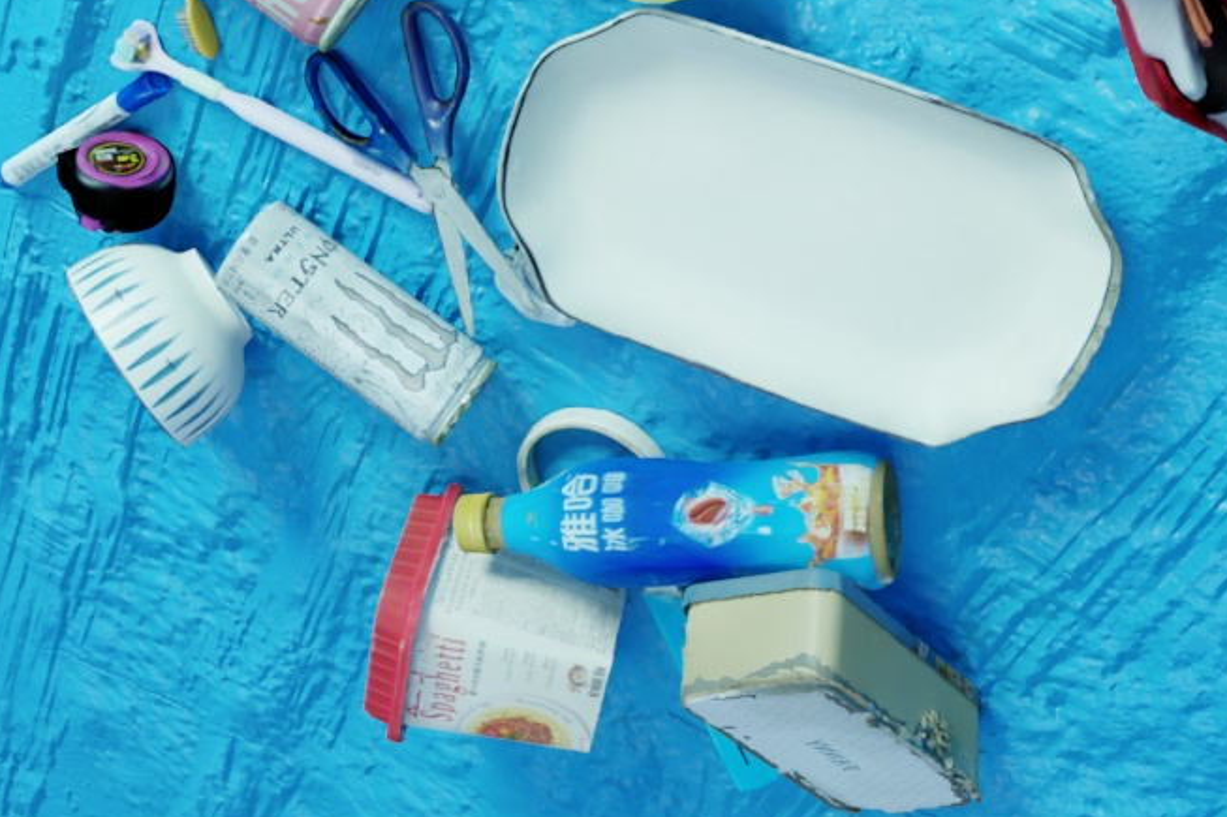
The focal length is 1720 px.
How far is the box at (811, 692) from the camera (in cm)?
82.9
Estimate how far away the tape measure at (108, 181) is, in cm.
92.5
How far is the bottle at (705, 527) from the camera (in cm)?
84.8
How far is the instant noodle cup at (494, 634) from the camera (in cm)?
93.1
